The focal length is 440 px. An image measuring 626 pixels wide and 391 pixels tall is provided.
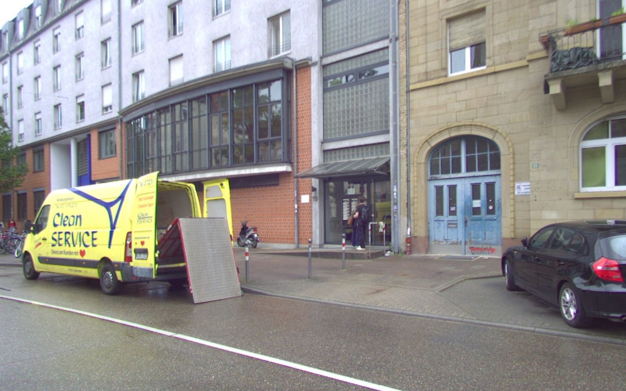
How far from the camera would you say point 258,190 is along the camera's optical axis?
19.0 metres

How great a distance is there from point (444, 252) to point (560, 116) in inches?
195

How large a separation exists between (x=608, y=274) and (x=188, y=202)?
832 centimetres

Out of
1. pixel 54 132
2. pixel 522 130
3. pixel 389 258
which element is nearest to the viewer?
pixel 522 130

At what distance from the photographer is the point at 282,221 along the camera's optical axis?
18113 millimetres

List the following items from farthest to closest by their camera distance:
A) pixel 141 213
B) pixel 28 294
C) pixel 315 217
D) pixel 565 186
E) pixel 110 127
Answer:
pixel 110 127, pixel 315 217, pixel 565 186, pixel 28 294, pixel 141 213

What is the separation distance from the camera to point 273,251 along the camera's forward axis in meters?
17.3

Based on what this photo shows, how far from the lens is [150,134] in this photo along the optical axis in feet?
74.0

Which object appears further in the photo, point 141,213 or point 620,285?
point 141,213

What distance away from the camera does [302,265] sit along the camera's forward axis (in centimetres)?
1293

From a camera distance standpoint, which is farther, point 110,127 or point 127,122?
point 110,127

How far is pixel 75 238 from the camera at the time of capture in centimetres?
1008

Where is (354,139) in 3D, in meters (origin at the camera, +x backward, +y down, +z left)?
(-16.41, -1.98, -1.52)

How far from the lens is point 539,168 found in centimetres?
1211

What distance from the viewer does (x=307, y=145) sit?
17447 millimetres

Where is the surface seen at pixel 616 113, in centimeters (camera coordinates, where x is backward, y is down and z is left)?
(-1132, -195, -746)

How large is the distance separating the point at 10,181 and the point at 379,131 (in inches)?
1150

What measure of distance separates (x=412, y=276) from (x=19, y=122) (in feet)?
125

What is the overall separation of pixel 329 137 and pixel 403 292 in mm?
9515

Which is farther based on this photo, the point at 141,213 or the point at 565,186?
the point at 565,186

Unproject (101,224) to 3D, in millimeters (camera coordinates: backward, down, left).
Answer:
(-9410, 627, 4633)

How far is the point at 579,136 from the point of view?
38.0 ft

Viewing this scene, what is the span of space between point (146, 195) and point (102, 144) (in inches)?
890
